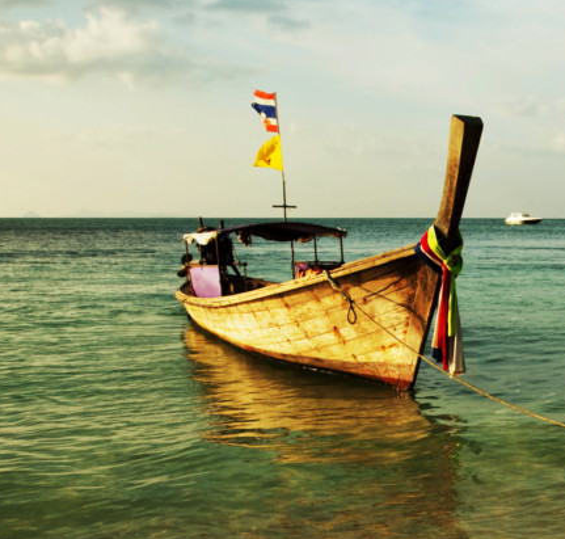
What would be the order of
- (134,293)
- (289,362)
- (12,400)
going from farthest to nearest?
1. (134,293)
2. (289,362)
3. (12,400)

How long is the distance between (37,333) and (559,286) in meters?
21.9

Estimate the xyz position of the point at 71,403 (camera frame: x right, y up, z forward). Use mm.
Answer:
(-3511, -2285, 11942)

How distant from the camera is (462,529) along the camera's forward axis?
6.18 metres

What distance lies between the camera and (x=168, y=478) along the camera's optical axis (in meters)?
7.98

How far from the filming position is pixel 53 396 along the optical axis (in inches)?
487

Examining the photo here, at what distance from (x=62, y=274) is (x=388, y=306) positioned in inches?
1253

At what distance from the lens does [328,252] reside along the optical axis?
59.3 m

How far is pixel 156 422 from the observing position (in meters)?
10.6

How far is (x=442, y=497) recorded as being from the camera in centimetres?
714

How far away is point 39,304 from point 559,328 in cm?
1806

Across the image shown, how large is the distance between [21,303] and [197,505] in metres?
21.8

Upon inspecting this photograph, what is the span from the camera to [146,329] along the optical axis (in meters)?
21.3

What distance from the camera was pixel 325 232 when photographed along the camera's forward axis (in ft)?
52.3

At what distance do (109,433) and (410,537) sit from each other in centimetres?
539

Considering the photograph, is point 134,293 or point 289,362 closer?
point 289,362

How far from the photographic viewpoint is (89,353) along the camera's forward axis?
1709 cm

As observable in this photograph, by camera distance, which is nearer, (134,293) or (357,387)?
(357,387)

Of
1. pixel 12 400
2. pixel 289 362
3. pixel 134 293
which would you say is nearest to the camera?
pixel 12 400

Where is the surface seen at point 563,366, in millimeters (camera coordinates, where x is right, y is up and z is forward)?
(5762, -1998, 14130)

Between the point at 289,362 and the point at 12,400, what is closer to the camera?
the point at 12,400

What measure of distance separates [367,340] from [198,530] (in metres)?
6.61

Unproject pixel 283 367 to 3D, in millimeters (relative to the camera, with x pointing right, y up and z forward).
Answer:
(39, -2097, 14743)
